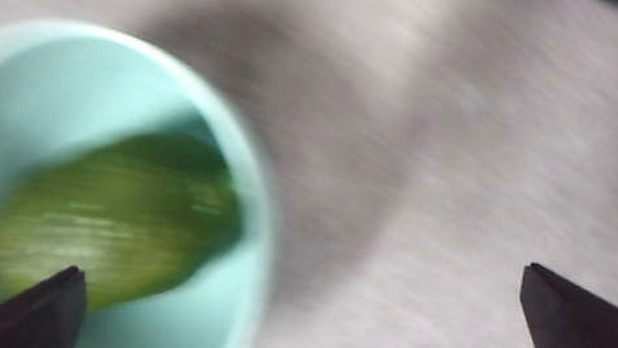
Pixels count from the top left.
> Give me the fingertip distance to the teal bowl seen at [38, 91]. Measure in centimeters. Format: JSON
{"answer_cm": 11.7}
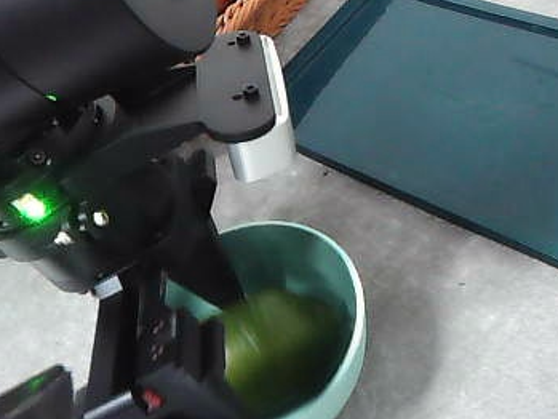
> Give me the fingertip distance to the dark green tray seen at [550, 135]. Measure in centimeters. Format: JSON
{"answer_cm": 32.9}
